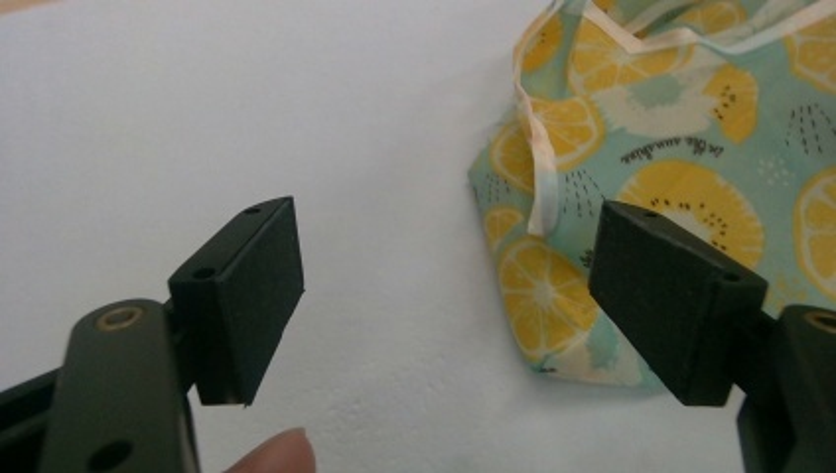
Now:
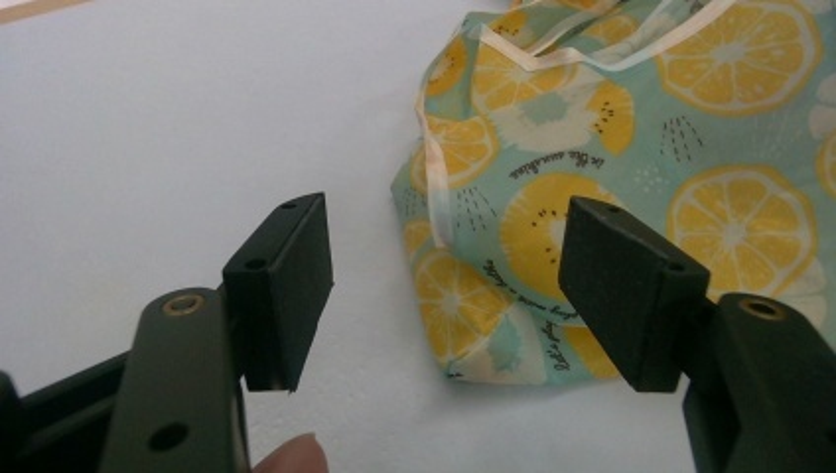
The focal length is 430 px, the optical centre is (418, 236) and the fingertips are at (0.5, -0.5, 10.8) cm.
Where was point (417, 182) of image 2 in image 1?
[499, 168]
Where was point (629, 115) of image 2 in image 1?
[753, 101]
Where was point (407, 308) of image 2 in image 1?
[488, 298]
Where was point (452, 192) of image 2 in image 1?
[560, 174]
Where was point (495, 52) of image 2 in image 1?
[598, 30]
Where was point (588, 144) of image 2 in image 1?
[707, 131]
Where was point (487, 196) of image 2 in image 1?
[597, 180]
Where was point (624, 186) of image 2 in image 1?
[745, 177]
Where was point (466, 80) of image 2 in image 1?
[561, 59]
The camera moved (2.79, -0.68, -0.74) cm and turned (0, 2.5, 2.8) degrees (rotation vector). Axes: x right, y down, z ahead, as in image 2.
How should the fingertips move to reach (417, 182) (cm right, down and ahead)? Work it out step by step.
Match in image 1: (499, 168)
Lens distortion: small
Corrected for the turn = (499, 168) rotated by (0, -2.5, -2.8) degrees = (476, 165)
Parallax in x = 476 - 417 = 59 px
Pixels from centre = 476 - 418 = 58 px
Depth = (focal length · move right - pixels from centre · move ahead) / parallax = (430 · 2.79 - 58 · (-0.74)) / 59 = (1199.7 - (-42.92)) / 59 = 1242.62 / 59 = 21.1 cm
Right of the camera = (x - centre x) · depth / focal length = (417 - 418) · 21.1 / 430 = 0.0 cm
Down from the camera = (y - centre y) · depth / focal length = (182 - 236) · 21.1 / 430 = -2.6 cm
Offset = (right, down, depth) - fingertips = (0.0, -2.6, 21.1) - (0.5, -0.5, 10.8) = (-0.5, -2.1, 10.3) cm
If I closed now, would that point be between the fingertips? no
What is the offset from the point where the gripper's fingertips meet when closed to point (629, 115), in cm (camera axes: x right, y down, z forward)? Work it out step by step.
Match in image 1: (753, 101)
Lens distortion: small
Corrected for the turn = (753, 101) rotated by (0, -2.5, -2.8) degrees = (717, 90)
Parallax in x = 717 - 629 = 88 px
Pixels from centre = 717 - 418 = 299 px
Depth = (focal length · move right - pixels from centre · move ahead) / parallax = (430 · 2.79 - 299 · (-0.74)) / 88 = (1199.7 - (-221.26)) / 88 = 1420.96 / 88 = 16.1 cm
Right of the camera = (x - centre x) · depth / focal length = (629 - 418) · 16.1 / 430 = 7.9 cm
Down from the camera = (y - centre y) · depth / focal length = (115 - 236) · 16.1 / 430 = -4.5 cm
Offset = (right, down, depth) - fingertips = (7.9, -4.5, 16.1) - (0.5, -0.5, 10.8) = (7.4, -4.0, 5.3) cm
If I closed now, would that point be between the fingertips? no
